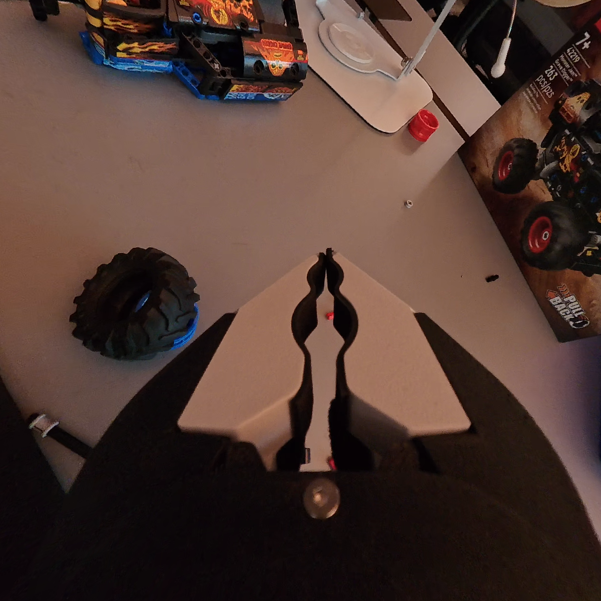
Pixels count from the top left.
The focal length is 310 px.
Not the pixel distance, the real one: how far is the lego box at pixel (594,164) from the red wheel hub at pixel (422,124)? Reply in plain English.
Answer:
About 17.0 centimetres, straight-line.
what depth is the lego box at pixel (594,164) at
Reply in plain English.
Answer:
Around 25.4 centimetres.
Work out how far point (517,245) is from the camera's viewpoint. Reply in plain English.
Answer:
It's about 32.9 centimetres away.
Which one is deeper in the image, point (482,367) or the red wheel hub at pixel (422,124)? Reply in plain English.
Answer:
I think the red wheel hub at pixel (422,124).
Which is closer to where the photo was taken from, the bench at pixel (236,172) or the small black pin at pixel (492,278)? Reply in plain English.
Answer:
The nearer one is the bench.
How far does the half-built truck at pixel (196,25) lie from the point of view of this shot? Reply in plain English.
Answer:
Maybe 20.0 centimetres.
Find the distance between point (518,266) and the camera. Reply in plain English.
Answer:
33.3 centimetres, roughly.
